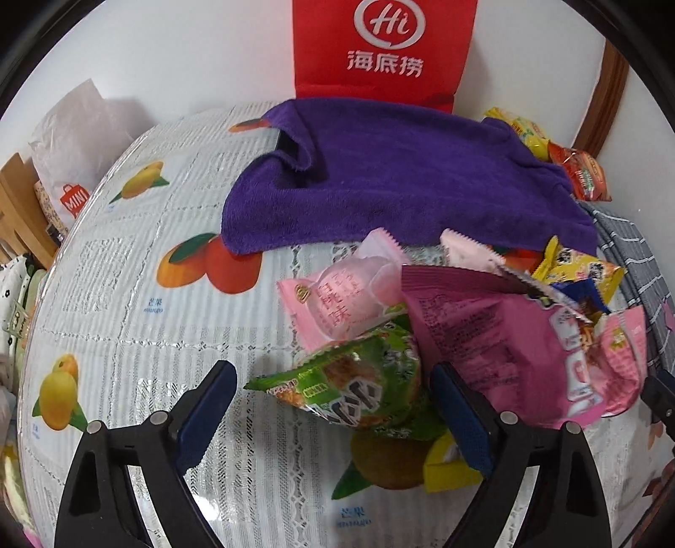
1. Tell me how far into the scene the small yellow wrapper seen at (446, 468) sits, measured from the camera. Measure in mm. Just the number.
83
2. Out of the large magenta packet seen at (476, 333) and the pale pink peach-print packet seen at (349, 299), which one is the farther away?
pale pink peach-print packet
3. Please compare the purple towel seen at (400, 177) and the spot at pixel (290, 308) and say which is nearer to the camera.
spot at pixel (290, 308)
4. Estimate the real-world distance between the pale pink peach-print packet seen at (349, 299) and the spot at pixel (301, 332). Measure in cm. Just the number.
3.1
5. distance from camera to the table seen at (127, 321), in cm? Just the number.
13.6
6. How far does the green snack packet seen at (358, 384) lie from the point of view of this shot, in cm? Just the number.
8.3
